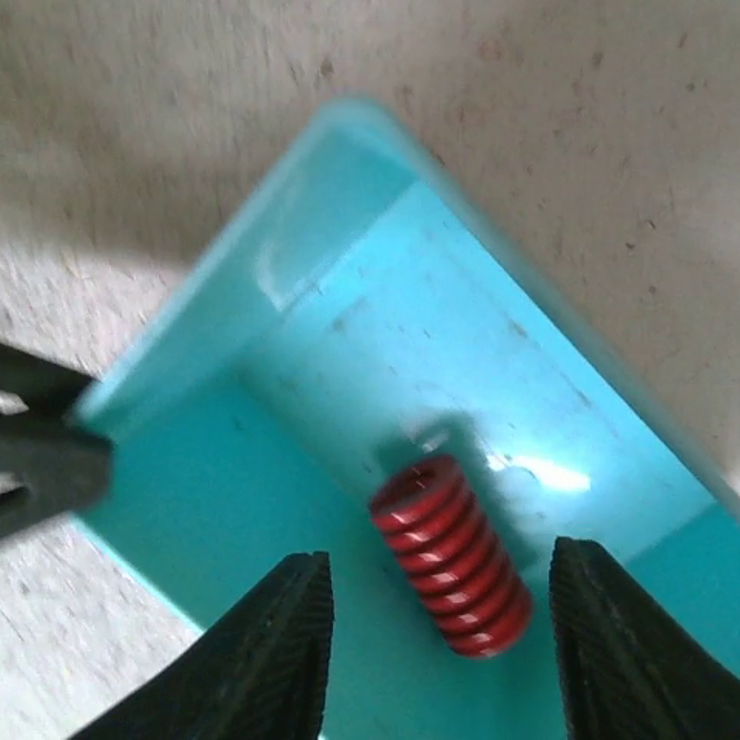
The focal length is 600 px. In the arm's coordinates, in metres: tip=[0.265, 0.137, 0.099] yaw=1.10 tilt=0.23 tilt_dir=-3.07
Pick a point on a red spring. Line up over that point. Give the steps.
Red spring: at (427, 515)
Spot straight below the gripper: (470, 401)
Error right in the image ≈ -0.008 m
Error up in the image ≈ -0.021 m
Image right, in the arm's axes = (cos(yaw), sin(yaw)) = (cos(1.10), sin(1.10)) = (0.454, 0.891)
Image up, in the arm's axes = (-sin(yaw), cos(yaw)) = (-0.891, 0.454)
Move = error right * image right + error up * image up = -0.008 * (0.454, 0.891) + (-0.021) * (-0.891, 0.454) = (0.015, -0.017) m
Target = tip + move = (0.265, 0.137) + (0.015, -0.017) = (0.280, 0.120) m
Distance to move = sqrt(0.015^2 + (-0.017)^2) = 0.023 m
Lined up already (within 0.02 m)? 0.023 >= 0.02, so no
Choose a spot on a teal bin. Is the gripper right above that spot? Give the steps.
Teal bin: at (359, 330)
Spot straight below the gripper: (470, 401)
Error right in the image ≈ -0.032 m
Error up in the image ≈ 0.021 m
Image right, in the arm's axes = (cos(yaw), sin(yaw)) = (cos(1.10), sin(1.10)) = (0.454, 0.891)
Image up, in the arm's axes = (-sin(yaw), cos(yaw)) = (-0.891, 0.454)
Move = error right * image right + error up * image up = -0.032 * (0.454, 0.891) + 0.021 * (-0.891, 0.454) = (-0.033, -0.019) m
Target = tip + move = (0.265, 0.137) + (-0.033, -0.019) = (0.232, 0.118) m
Distance to move = sqrt((-0.033)^2 + (-0.019)^2) = 0.038 m
Lined up (within 0.02 m)? 0.038 >= 0.02, so no
